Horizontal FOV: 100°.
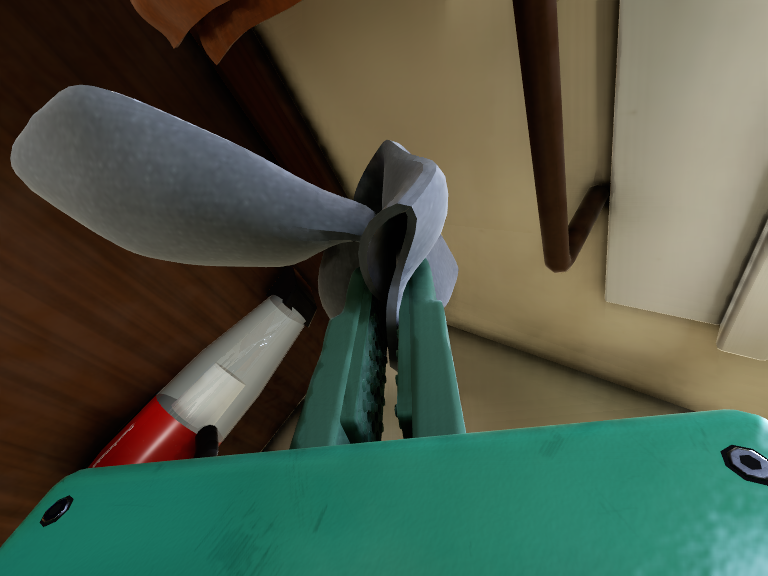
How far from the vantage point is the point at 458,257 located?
0.428 meters

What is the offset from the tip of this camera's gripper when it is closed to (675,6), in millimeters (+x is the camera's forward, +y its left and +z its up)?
(8, -134, 123)

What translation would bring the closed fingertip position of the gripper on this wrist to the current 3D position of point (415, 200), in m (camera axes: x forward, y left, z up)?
(-0.062, -0.003, 0.012)

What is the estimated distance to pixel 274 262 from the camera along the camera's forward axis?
0.417 feet

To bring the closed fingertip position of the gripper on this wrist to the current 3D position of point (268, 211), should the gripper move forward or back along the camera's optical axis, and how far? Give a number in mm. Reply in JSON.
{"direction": "back", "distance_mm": 38}

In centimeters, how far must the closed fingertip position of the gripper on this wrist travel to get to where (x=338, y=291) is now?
3.3

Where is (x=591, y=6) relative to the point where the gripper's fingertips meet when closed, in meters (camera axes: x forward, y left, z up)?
(0.034, -0.110, 0.146)

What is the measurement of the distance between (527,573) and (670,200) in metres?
0.271

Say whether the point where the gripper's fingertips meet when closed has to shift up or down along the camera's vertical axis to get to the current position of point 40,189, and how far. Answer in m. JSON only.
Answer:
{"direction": "up", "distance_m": 0.025}

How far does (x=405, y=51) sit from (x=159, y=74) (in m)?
0.299

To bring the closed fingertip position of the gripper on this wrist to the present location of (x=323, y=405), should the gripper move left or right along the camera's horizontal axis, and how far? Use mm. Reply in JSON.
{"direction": "left", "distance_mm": 19}

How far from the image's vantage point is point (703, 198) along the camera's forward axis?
0.672 ft

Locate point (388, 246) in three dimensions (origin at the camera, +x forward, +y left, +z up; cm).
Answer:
(10.7, -0.1, 1.4)

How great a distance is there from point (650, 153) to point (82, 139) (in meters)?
0.286

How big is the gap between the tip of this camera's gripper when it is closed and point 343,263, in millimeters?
25

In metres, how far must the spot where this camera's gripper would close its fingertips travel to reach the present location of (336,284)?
0.032

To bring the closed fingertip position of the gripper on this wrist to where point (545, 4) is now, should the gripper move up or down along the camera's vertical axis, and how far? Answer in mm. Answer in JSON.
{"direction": "up", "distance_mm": 96}

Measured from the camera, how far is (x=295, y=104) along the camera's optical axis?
0.394 m

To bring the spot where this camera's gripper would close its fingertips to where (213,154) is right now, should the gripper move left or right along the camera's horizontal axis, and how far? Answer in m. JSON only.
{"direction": "left", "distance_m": 0.061}

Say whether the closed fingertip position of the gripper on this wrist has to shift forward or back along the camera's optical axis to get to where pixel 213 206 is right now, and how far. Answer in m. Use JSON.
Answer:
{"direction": "back", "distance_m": 0.038}
